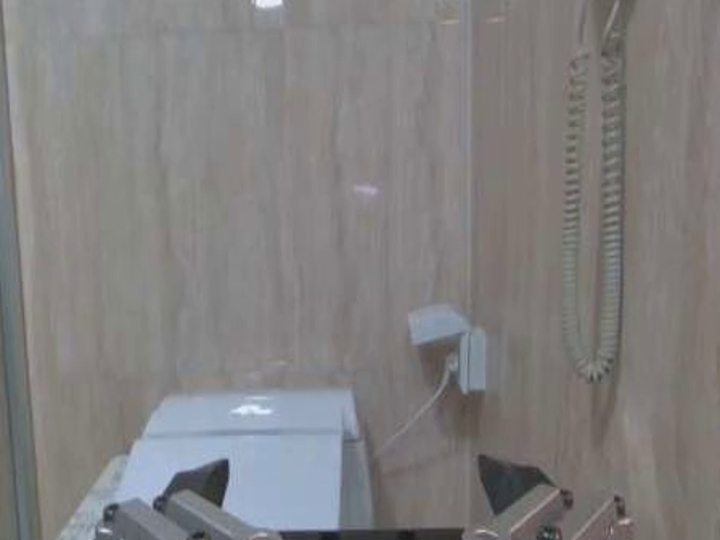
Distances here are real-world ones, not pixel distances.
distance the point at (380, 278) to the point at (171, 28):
62.9 cm
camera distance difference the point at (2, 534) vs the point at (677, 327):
72.2 cm
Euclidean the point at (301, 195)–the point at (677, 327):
85.8 cm
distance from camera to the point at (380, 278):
120.0 cm
